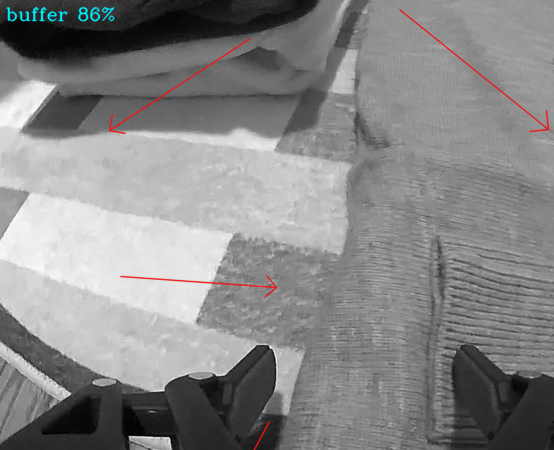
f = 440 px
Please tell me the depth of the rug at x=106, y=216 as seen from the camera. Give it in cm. roughly 27.4 cm
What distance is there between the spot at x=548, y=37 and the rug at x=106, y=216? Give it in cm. roughly 40.9 cm
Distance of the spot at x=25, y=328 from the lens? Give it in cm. roughly 22.7 cm
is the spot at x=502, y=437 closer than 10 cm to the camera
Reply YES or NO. YES
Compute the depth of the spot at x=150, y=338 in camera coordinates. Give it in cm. roughly 21.7 cm
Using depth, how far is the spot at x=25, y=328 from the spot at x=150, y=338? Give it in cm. roughly 8.6 cm
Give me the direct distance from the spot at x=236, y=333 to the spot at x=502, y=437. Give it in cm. roughly 15.9 cm
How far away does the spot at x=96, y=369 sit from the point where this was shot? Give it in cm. roughly 20.8 cm
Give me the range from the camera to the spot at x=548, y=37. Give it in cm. roughly 34.0 cm
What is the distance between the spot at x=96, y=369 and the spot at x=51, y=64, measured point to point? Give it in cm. roughly 23.4 cm
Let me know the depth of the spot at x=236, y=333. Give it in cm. roughly 21.2 cm
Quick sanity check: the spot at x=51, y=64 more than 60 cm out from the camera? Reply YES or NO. NO
